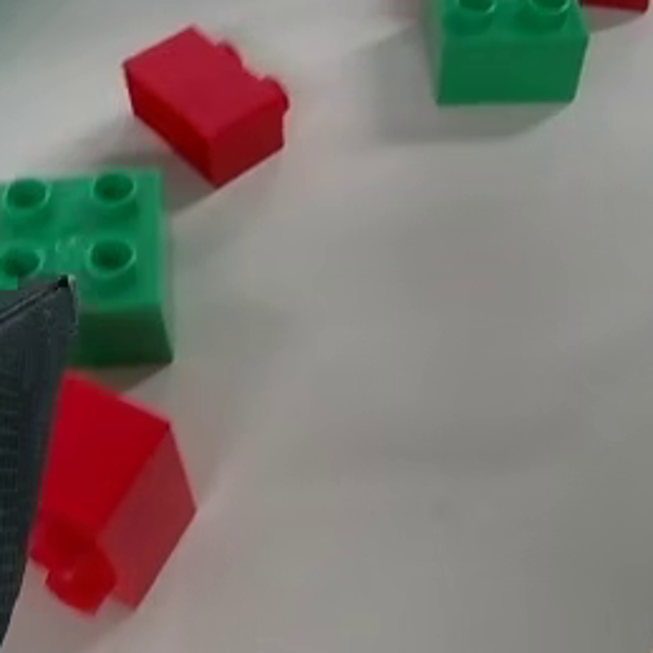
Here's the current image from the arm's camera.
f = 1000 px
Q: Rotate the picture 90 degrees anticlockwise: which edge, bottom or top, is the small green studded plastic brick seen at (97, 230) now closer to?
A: Bottom
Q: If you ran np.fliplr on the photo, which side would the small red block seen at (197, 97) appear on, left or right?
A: Right
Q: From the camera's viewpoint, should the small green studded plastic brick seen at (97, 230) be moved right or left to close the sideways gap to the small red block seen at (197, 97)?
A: Right
